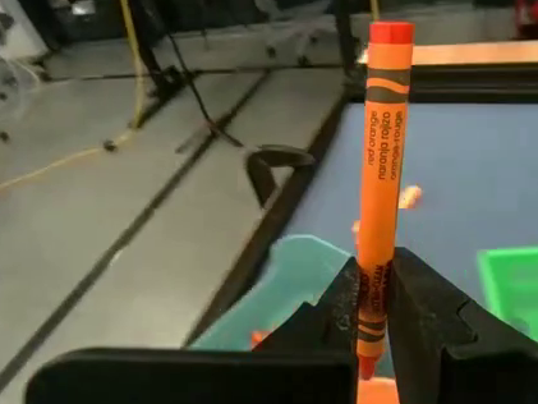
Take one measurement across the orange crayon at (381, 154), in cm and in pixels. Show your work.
True size ~ 8.0 cm
Endpoints: (365, 377), (392, 22)
Size in pixels = sqrt((392 - 365)**2 + (377 - 22)**2) = 356 px
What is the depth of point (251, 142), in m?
2.163
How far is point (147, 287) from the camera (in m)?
1.550
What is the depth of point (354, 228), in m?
0.384
